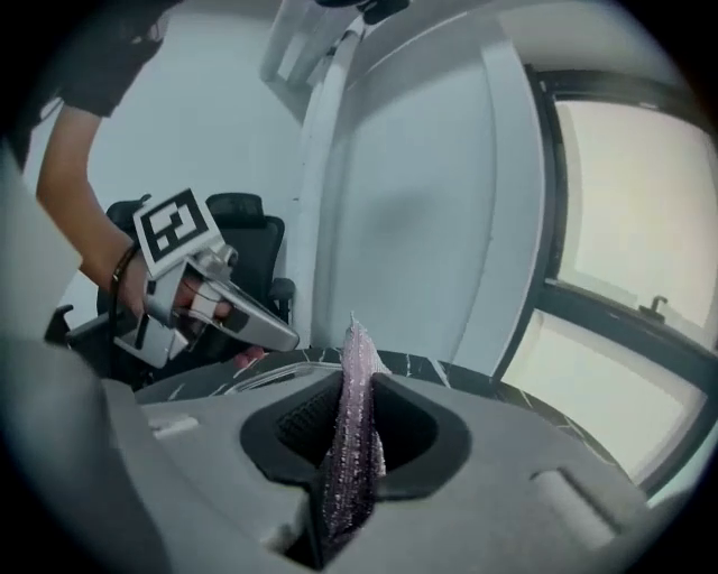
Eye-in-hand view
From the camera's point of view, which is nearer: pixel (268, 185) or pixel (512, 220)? Pixel (512, 220)
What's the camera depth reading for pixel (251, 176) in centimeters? 75.3cm
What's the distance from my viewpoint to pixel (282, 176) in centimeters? 84.8cm
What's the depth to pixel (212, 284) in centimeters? 11.2cm
